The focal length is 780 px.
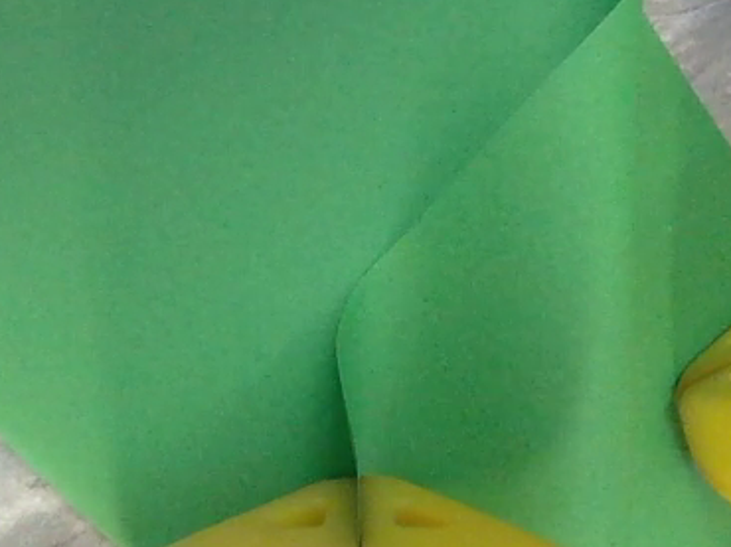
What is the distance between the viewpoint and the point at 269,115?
0.294 ft

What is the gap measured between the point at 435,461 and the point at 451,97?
0.05 m

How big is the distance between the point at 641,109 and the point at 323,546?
0.244ft

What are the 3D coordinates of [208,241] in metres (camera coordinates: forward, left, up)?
(0.088, 0.018, 0.004)

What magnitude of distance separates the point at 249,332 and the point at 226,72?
0.03 meters

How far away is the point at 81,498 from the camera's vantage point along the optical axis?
84mm

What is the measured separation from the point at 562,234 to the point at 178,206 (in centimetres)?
5.1

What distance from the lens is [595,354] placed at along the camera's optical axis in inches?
4.24

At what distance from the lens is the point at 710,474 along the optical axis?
11.2 cm

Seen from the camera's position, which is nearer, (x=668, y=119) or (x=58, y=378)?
(x=58, y=378)

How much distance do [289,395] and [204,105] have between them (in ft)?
0.12

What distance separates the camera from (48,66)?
0.262ft

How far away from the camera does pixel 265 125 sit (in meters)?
0.09

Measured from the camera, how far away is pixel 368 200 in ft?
0.31

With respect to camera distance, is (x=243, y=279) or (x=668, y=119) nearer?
(x=243, y=279)

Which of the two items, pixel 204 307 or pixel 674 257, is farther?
pixel 674 257

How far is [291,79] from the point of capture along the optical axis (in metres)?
0.09

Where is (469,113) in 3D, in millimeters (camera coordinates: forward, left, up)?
(100, -13, 21)

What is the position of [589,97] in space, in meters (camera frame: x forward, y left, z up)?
(0.107, -0.031, 0.024)

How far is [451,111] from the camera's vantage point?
99mm

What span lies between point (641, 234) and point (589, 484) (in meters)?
0.04
